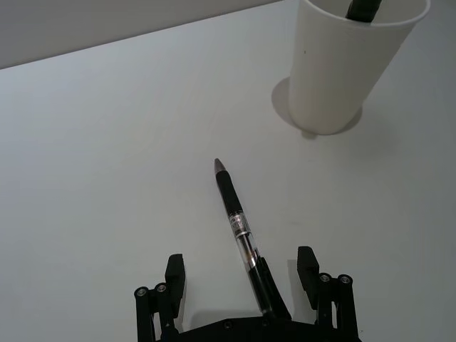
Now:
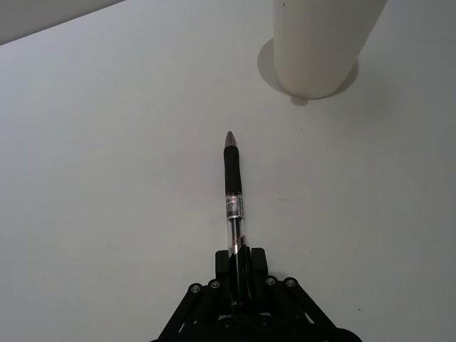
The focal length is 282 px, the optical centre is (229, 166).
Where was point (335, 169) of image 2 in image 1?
[340, 200]
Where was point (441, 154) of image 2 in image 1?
[436, 194]
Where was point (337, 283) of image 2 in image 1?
hidden
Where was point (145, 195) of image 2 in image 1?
[163, 209]
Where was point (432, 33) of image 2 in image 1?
[428, 87]
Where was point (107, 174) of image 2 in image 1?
[128, 186]
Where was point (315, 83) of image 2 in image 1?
[325, 121]
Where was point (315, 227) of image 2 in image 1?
[320, 252]
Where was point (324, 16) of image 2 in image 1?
[340, 64]
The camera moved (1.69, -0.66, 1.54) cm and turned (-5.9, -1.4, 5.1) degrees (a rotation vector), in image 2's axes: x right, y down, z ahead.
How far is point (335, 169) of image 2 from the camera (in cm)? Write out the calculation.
Same point in image 1: (340, 200)
Lens distortion: small
With the camera's turn undone = (340, 200) rotated by (5.9, 1.4, -5.1) degrees = (349, 161)
Shift in x = 349 - 335 = 14 px
Pixels from centre = 349 - 229 = 120 px
Depth = (focal length * move right - pixels from centre * move ahead) / shift = (282 * 1.69 - 120 * 1.54) / 14 = (476.58 - 184.8) / 14 = 291.78 / 14 = 20.8 cm
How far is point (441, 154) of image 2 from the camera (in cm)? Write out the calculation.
Same point in image 1: (436, 194)
Lens distortion: small
With the camera's turn undone = (436, 194) rotated by (5.9, 1.4, -5.1) degrees = (447, 146)
Shift in y = 146 - 154 = -8 px, too small to triangulate
Depth ≈ 21.6 cm
